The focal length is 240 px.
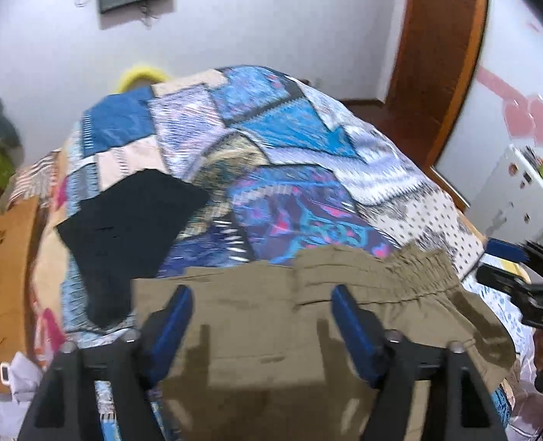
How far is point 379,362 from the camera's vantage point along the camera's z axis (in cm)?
6.3

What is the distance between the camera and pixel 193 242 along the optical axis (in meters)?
0.274

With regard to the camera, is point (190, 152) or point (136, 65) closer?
point (190, 152)

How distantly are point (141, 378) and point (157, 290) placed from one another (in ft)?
0.417

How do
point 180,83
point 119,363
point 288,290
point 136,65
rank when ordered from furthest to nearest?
point 136,65
point 180,83
point 288,290
point 119,363

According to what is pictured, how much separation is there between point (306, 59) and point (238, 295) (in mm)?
1793

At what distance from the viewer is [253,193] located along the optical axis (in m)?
0.288

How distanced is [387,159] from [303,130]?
211mm

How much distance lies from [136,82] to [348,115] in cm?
117.2

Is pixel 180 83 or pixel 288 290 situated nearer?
pixel 288 290

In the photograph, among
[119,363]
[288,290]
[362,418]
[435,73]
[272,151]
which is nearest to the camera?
[119,363]

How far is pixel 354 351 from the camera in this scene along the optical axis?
0.257 ft

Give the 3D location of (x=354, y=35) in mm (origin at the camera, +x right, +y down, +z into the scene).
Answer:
(685, -1505, 1387)

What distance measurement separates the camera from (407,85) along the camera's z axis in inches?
65.34

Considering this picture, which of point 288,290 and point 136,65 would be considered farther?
point 136,65

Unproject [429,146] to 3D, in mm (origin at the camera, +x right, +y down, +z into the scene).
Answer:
(1410, -672, 1692)

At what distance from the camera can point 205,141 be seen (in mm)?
453

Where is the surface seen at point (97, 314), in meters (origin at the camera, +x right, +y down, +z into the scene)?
(-0.237, 0.127, 0.239)

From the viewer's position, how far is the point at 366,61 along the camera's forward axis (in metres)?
1.647

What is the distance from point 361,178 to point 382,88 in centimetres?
221.1

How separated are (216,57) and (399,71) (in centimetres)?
166.1

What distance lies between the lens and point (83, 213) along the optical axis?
341 millimetres

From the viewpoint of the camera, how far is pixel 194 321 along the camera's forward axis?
164 mm
